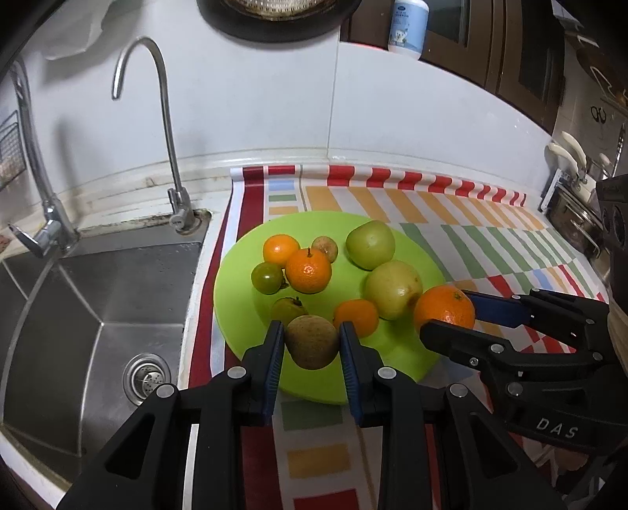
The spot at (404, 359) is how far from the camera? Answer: about 16.6 cm
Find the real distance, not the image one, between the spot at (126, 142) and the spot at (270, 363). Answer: about 42.8 cm
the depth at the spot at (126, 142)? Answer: about 27.5 cm
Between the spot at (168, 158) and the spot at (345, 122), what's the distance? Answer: about 29.6 cm
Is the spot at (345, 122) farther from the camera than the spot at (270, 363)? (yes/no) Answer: yes
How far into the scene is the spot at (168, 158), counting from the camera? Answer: about 32.0 cm
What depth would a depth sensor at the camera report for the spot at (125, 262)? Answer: about 28.9 cm
